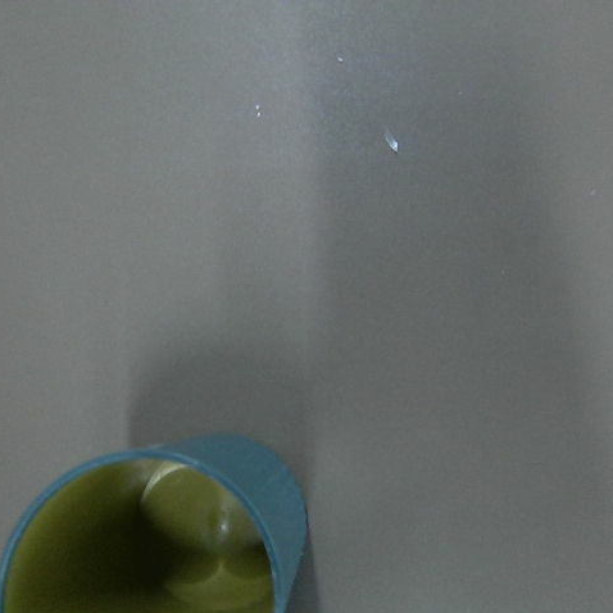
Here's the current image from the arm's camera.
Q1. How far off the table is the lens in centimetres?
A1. roughly 27.2 centimetres

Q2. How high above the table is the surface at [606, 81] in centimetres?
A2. roughly 0.0 centimetres

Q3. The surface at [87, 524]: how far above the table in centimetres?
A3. roughly 4.9 centimetres

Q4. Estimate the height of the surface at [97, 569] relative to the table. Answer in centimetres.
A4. roughly 4.0 centimetres

